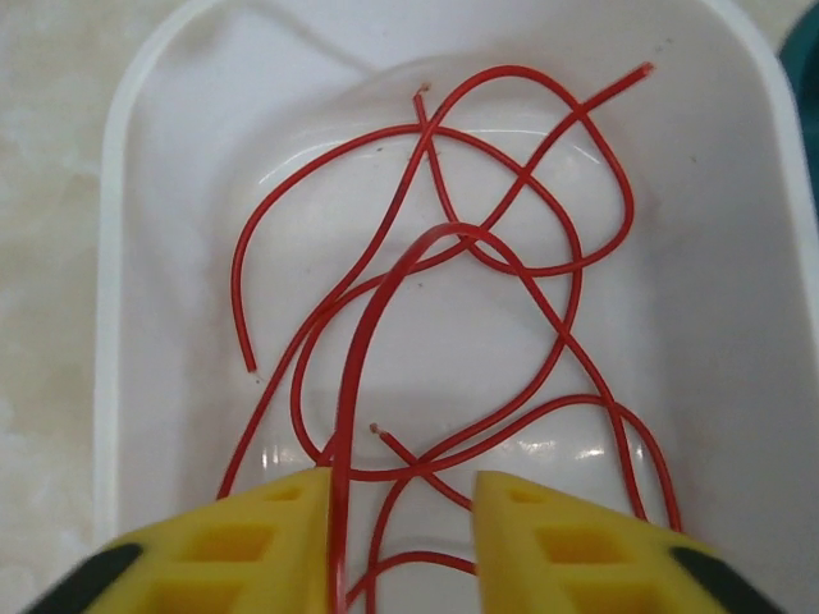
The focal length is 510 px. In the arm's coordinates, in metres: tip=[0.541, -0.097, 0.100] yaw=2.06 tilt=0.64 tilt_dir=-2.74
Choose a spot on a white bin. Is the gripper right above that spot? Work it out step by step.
White bin: at (141, 192)
Going straight down, the gripper lands at: (389, 454)
Gap right in the image ~ -0.064 m
Gap up in the image ~ 0.067 m
Image right, in the arm's axes = (cos(yaw), sin(yaw)) = (cos(2.06), sin(2.06)) = (-0.470, 0.883)
Image up, in the arm's axes = (-sin(yaw), cos(yaw)) = (-0.883, -0.470)
Move = gap right * image right + gap up * image up = -0.064 * (-0.470, 0.883) + 0.067 * (-0.883, -0.470) = (-0.029, -0.088) m
New position = tip + move = (0.541, -0.097) + (-0.029, -0.088) = (0.512, -0.185) m
Length of the move = sqrt((-0.029)**2 + (-0.088)**2) = 0.093 m
Lined up (within 0.02 m)? 0.093 >= 0.02, so no
